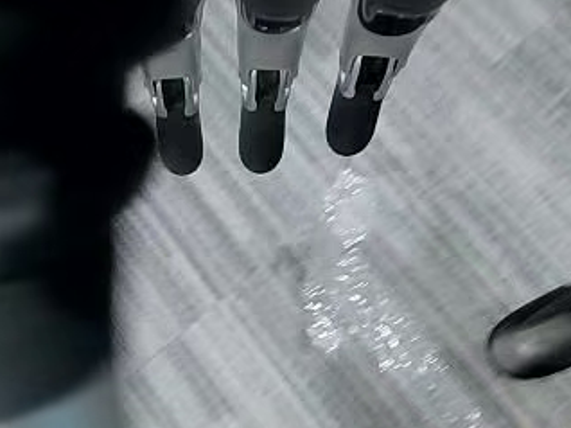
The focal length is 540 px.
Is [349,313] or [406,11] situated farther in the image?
[349,313]

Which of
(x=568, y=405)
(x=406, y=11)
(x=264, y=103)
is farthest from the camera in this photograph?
(x=568, y=405)

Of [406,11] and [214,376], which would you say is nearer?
[406,11]

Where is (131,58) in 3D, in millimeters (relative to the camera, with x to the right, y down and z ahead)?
(-15, -16, 54)

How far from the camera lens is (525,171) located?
0.562 m

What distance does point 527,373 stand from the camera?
54.4 cm

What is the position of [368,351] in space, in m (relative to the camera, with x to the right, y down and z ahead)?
(0.088, 0.148, 0.586)

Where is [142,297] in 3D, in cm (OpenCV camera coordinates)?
(-17.7, 10.3, 65.0)

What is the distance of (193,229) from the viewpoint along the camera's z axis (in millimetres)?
638

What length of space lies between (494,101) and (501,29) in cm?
7.1

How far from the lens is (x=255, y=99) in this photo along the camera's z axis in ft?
0.428

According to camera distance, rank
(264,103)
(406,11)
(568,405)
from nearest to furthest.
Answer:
1. (406,11)
2. (264,103)
3. (568,405)

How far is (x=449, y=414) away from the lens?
567 mm

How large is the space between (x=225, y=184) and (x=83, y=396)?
1.693 ft

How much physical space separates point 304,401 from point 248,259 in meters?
0.170

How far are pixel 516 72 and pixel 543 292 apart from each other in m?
0.215

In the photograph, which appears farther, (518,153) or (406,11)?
(518,153)

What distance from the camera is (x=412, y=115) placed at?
1.915 feet

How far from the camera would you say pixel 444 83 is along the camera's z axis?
0.580m

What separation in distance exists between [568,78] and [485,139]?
3.57 inches

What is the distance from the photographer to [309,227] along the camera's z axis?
0.603 m

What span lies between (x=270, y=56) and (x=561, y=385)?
0.553 metres

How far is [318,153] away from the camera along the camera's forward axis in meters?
0.603
